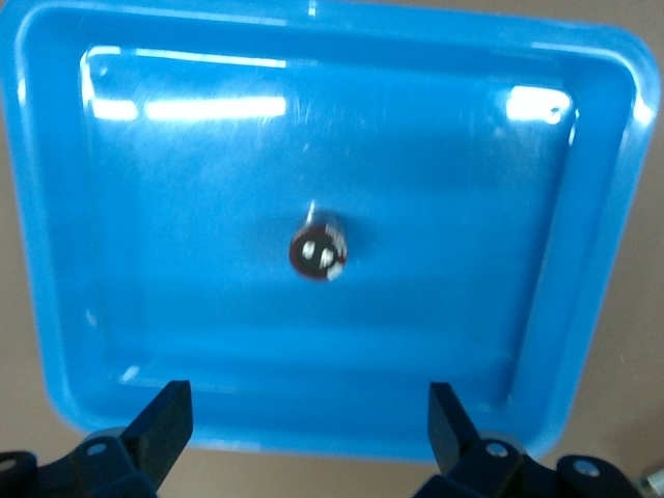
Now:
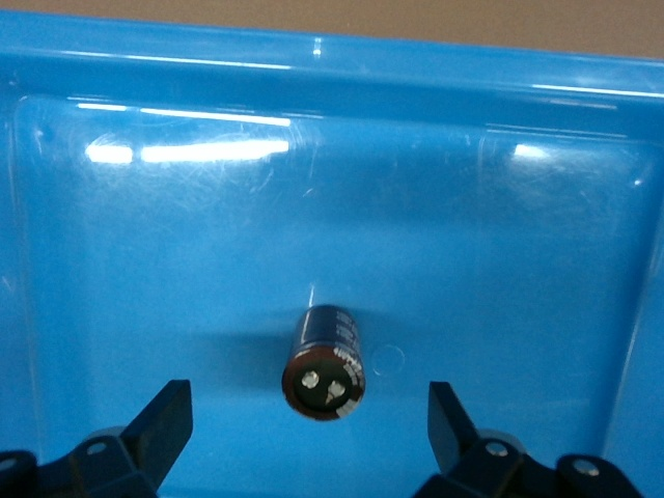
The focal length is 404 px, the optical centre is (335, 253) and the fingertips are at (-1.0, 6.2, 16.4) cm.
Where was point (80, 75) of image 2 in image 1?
[132, 26]
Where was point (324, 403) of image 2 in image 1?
[318, 267]
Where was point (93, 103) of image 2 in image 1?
[144, 50]
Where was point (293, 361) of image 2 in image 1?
[296, 237]
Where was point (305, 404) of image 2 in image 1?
[305, 268]
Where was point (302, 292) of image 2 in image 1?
[303, 202]
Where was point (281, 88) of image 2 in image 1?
[282, 40]
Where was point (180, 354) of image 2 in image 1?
[209, 246]
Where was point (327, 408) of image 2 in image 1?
[320, 270]
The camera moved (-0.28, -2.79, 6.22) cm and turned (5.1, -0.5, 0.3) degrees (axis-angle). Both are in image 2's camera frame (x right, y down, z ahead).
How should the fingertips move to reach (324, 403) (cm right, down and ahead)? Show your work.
In image 1: (318, 267)
Lens distortion: small
With the camera's turn undone = (318, 267) rotated by (-5.1, 0.5, -0.3) degrees = (322, 303)
Disparity in y = 303 - 403 = -100 px
Pixels from centre = 303 - 253 = 50 px
Depth = (focal length * move down - pixels from centre * move ahead) / disparity = (404 * (-2.79) - 50 * 6.22) / (-100) = (-1127.16 - 311) / (-100) = -1438.16 / (-100) = 14.4 cm
Right of the camera = (x - centre x) * depth / focal length = (324 - 335) * 14.4 / 404 = -0.4 cm
Down from the camera = (y - centre y) * depth / focal length = (403 - 253) * 14.4 / 404 = 5.3 cm
Offset = (right, down, depth) - fingertips = (-0.4, 5.3, 14.4) - (-1.0, 6.2, 16.4) = (0.6, -0.9, -2.0) cm
Is that point where the fingertips would close? maybe
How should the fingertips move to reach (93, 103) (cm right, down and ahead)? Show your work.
In image 1: (144, 50)
Lens distortion: small
With the camera's turn undone = (144, 50) rotated by (-5.1, 0.5, -0.3) degrees = (155, 95)
Disparity in x = 155 - 93 = 62 px
Pixels from centre = 155 - 335 = -180 px
Depth = (focal length * move right - pixels from centre * move ahead) / disparity = (404 * (-0.28) - (-180) * 6.22) / 62 = (-113.12 - (-1119.6)) / 62 = 1006.48 / 62 = 16.2 cm
Right of the camera = (x - centre x) * depth / focal length = (93 - 335) * 16.2 / 404 = -9.7 cm
Down from the camera = (y - centre y) * depth / focal length = (103 - 253) * 16.2 / 404 = -6.0 cm
Offset = (right, down, depth) - fingertips = (-9.7, -6.0, 16.2) - (-1.0, 6.2, 16.4) = (-8.7, -12.2, -0.2) cm
Is that point where the fingertips would close? no
